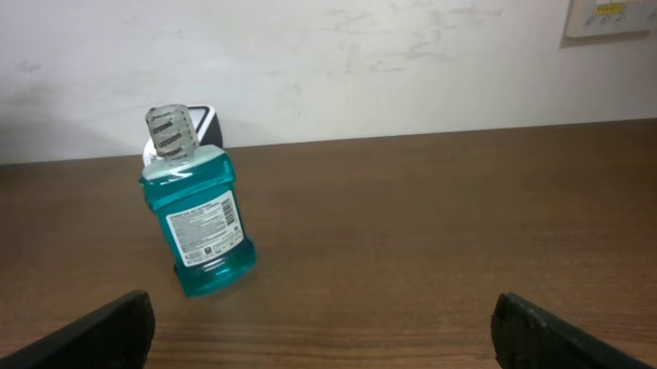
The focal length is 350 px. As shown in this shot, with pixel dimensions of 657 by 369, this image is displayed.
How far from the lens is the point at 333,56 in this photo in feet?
1.836

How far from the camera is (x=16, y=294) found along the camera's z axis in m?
0.359

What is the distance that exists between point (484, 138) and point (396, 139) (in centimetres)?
14.4

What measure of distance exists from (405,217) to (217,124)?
34.8cm

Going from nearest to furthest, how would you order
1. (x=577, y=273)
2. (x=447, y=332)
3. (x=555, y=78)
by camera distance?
1. (x=447, y=332)
2. (x=577, y=273)
3. (x=555, y=78)

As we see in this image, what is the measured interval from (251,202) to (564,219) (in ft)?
1.224

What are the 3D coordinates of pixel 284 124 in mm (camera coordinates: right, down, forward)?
(-78, -107, 621)

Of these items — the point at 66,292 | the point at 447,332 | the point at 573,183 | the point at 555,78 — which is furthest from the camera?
the point at 555,78

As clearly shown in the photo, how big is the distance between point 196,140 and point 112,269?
209 mm

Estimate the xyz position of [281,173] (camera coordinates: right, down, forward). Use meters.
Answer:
(-0.073, -0.018, 0.539)

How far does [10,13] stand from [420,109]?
683 millimetres

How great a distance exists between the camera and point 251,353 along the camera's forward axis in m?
0.275

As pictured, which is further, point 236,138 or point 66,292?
point 236,138

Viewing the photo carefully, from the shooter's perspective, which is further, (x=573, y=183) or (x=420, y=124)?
(x=420, y=124)

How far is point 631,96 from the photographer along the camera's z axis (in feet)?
1.886

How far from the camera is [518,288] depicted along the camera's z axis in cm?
30.8

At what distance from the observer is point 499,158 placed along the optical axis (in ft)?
1.697

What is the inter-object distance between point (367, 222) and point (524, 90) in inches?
14.91

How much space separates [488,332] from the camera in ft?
0.899

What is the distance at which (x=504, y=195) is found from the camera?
1.422ft

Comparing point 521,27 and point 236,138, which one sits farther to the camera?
point 236,138

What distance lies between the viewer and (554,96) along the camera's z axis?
1.900ft

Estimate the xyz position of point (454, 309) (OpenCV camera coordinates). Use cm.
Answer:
(10.5, 10.4, 29.6)
